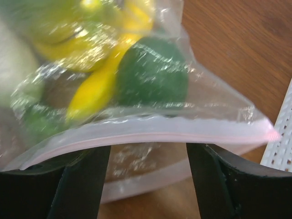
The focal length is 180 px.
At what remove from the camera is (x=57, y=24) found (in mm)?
156

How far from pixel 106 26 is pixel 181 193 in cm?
18.7

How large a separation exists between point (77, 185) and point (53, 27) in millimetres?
142

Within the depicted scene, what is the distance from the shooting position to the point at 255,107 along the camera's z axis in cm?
22.9

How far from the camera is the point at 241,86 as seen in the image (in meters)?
0.233

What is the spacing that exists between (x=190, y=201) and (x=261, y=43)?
231 mm

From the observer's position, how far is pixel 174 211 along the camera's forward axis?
0.634ft

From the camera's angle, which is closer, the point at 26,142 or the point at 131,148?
the point at 26,142

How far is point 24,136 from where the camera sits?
16.7cm

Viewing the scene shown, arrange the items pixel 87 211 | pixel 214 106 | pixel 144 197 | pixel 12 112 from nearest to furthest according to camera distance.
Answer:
pixel 87 211
pixel 12 112
pixel 144 197
pixel 214 106

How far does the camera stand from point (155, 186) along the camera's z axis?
0.641 ft

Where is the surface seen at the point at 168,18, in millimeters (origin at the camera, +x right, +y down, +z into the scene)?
(24, -121, 229)

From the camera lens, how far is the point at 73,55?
0.160 metres

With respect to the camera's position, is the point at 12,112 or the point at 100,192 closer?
the point at 100,192

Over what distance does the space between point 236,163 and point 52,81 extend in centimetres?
16.7

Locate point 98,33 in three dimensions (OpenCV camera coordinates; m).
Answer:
(-0.046, -0.071, 0.160)

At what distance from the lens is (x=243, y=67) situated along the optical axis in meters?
0.238
